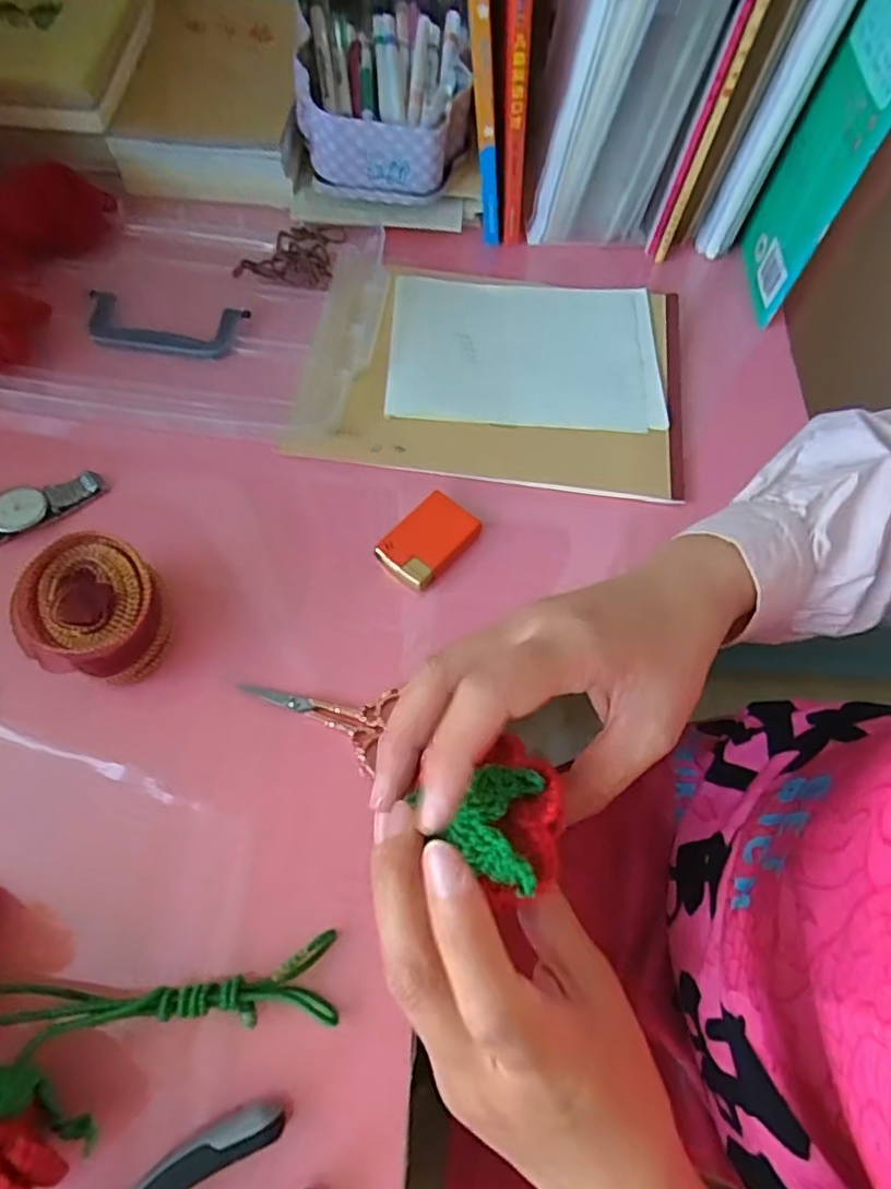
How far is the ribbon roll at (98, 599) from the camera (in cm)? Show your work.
Edges: (9, 609), (166, 609)
Physical span ~ 8.2 cm
Span in pixels = 166 - 9 = 157 px
Focal length ~ 640 px
Depth = focal length * physical span / span in pixels = 640 * 8.2 / 157 = 33.4 cm
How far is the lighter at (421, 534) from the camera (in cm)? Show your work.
Edges: (394, 574), (461, 506)
Physical span ~ 5.7 cm
Span in pixels = sqrt((461 - 394)**2 + (574 - 506)**2) = 95 px
Depth = focal length * physical span / span in pixels = 640 * 5.7 / 95 = 38.4 cm
